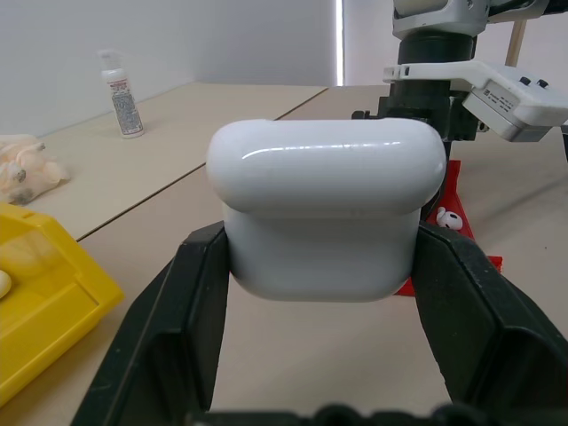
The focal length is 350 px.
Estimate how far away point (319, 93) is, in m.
0.712
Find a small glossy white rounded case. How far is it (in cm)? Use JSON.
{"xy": [324, 197], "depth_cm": 7.4}
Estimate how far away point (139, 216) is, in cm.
34.4
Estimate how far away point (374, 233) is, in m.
0.085
